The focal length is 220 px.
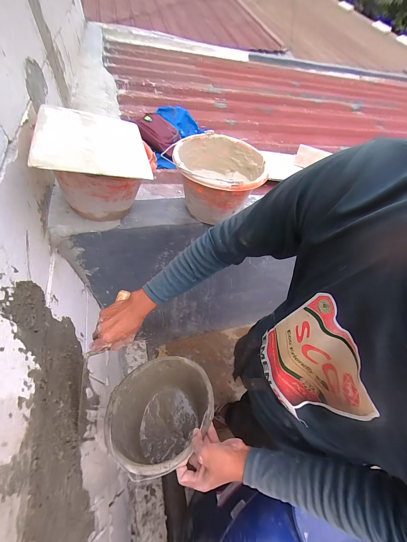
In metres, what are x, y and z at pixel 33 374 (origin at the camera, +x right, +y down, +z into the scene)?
(-0.276, 0.167, 0.361)

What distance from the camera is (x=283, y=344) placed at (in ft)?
1.096

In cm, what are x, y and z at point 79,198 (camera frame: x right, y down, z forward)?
(-28.3, -16.5, 50.6)

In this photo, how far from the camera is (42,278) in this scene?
1.514 feet

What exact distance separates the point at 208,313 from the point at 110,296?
1.785 ft

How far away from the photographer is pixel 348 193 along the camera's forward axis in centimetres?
22.6

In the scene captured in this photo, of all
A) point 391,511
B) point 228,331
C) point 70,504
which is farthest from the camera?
point 228,331

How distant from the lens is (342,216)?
0.762ft

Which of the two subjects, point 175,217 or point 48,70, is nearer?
point 175,217

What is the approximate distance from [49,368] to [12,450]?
0.434 ft

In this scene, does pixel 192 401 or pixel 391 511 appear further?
pixel 192 401

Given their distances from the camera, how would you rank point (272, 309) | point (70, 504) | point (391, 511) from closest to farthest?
1. point (391, 511)
2. point (70, 504)
3. point (272, 309)

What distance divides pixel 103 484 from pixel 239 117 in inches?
63.18

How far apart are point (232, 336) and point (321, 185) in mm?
1335

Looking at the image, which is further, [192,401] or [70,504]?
[192,401]

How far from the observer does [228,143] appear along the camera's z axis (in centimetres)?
61.3

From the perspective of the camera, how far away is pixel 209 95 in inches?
56.36

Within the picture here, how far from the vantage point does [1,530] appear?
0.251 meters

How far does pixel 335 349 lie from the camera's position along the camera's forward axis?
25.2 cm

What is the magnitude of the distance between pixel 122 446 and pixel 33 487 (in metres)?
0.204

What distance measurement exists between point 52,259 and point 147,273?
300 millimetres

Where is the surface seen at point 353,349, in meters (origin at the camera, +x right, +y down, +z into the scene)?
(0.151, 0.079, 0.224)

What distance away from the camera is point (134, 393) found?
598mm
